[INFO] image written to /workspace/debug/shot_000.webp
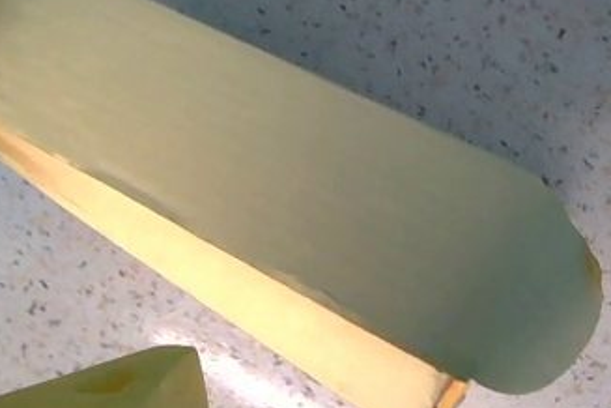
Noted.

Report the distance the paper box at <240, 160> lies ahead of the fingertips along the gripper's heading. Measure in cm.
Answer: The paper box at <240, 160>: 5.1 cm.
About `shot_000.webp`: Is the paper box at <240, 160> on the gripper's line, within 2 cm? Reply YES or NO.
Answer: NO
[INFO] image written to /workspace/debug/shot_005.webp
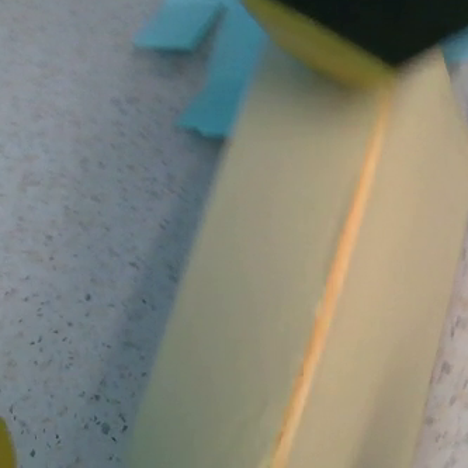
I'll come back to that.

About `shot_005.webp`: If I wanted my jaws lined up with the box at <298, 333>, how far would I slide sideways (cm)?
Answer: It comes to 0.4 cm right.
